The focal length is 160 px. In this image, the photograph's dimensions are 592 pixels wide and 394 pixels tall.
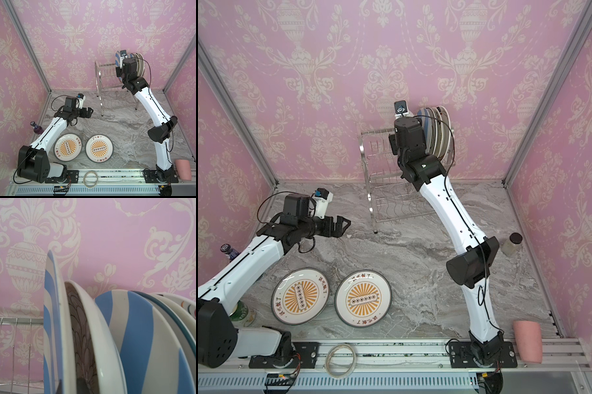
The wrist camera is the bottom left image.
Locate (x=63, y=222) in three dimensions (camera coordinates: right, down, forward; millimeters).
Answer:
(-56, -110, 251)

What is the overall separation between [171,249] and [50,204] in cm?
21.1

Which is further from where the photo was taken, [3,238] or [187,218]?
[187,218]

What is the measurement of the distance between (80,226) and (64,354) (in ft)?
0.73

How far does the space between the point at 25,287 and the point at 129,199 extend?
229 mm

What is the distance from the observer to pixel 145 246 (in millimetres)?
290

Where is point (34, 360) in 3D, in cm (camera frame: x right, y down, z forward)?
(-17.6, 16.8, 42.5)

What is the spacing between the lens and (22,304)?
0.32 metres

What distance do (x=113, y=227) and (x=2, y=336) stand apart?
34.3 cm

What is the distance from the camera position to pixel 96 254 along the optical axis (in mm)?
287

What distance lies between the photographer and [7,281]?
0.961 ft

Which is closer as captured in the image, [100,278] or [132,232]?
[132,232]

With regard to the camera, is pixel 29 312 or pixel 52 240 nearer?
pixel 52 240

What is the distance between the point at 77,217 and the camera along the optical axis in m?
0.25

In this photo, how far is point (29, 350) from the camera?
0.40 metres

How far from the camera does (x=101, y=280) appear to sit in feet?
1.03

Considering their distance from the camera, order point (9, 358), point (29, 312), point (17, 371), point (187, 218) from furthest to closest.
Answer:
point (17, 371)
point (9, 358)
point (29, 312)
point (187, 218)

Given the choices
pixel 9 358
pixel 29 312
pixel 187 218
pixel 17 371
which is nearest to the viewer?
pixel 187 218

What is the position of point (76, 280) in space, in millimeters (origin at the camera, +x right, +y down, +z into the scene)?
(-43, -29, 308)

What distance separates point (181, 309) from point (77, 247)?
18.0 cm

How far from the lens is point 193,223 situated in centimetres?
28.0

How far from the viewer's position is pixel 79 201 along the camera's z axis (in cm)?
23.9

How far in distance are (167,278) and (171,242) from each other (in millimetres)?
64
